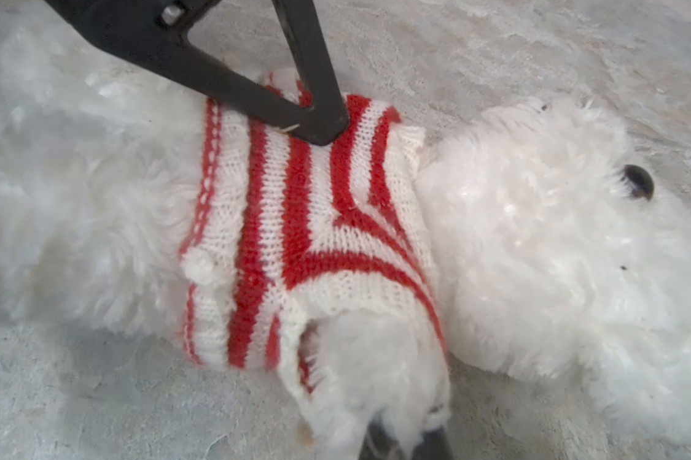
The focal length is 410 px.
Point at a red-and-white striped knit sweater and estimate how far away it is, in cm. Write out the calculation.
Position in the image: (308, 241)
Opposite edges: (180, 255), (428, 247)
Apparent size = sqrt((428 - 180)^2 + (255 - 247)^2) = 248 px
Actual size: about 7.4 cm
Depth = focal length * actual size / apparent size = 410 * 7.4 / 248 = 12.2 cm
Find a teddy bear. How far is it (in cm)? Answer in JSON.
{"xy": [83, 195], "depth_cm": 11.4}
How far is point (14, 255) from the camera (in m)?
0.103
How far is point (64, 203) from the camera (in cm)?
11.1
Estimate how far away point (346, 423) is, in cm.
8.7
